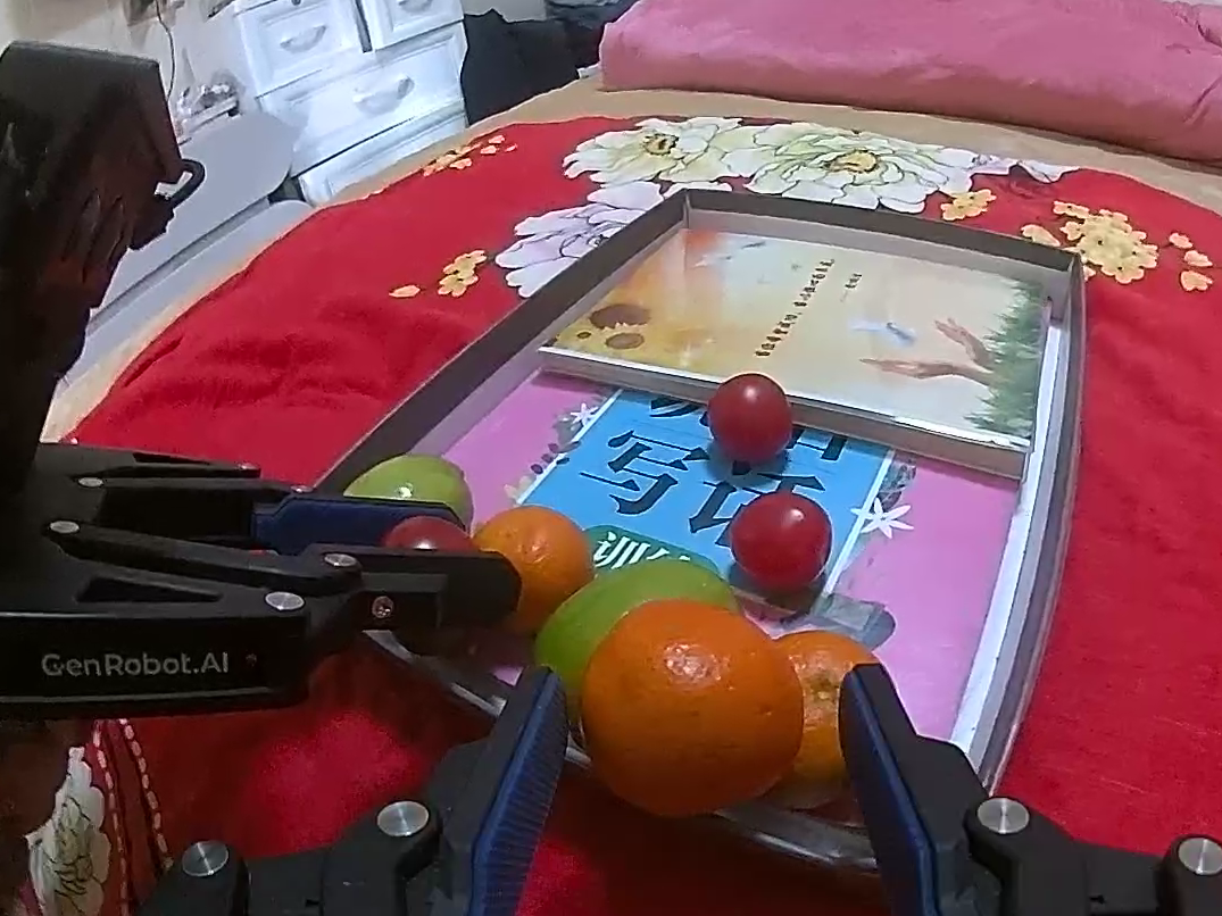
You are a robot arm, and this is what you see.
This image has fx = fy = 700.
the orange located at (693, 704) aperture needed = 0.039 m
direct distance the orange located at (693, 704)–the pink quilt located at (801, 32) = 0.768 m
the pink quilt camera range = 0.637 m
